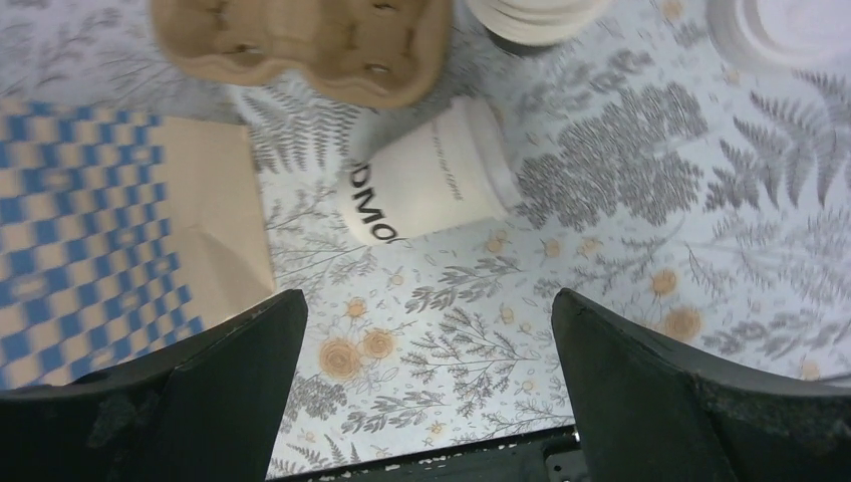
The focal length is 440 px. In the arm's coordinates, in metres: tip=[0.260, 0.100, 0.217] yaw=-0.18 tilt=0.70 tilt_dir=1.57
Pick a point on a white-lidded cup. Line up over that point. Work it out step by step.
White-lidded cup: pixel (436, 185)
Where the gripper would land: (470, 219)
Gap right in the picture ≈ -0.017 m
Gap up in the picture ≈ 0.032 m
Picture right, in the arm's axes = (cos(yaw), sin(yaw)) = (cos(-0.18), sin(-0.18)) = (0.984, -0.179)
Picture up, in the arm's axes = (-sin(yaw), cos(yaw)) = (0.179, 0.984)
Move = gap right * picture right + gap up * picture up = -0.017 * (0.984, -0.179) + 0.032 * (0.179, 0.984) = (-0.011, 0.035) m
Goal = tip + move = (0.260, 0.100) + (-0.011, 0.035) = (0.249, 0.135) m
Length of the move = sqrt((-0.011)^2 + 0.035^2) = 0.037 m
Lined up already (within 0.02 m)? 0.037 >= 0.02, so no
